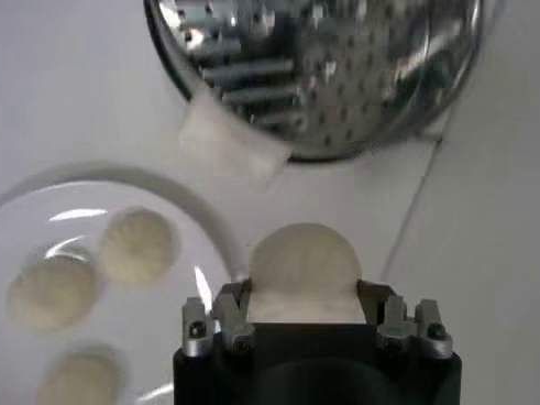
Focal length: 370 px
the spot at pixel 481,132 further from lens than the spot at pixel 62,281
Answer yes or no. yes
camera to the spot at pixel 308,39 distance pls 34.7 centimetres
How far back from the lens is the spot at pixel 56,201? 42.1 centimetres
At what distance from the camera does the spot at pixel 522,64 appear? 59.0 centimetres
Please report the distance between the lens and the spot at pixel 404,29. 35.7 centimetres
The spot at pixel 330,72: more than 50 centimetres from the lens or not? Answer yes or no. no
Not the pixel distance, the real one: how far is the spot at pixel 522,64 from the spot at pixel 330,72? 45.1 centimetres
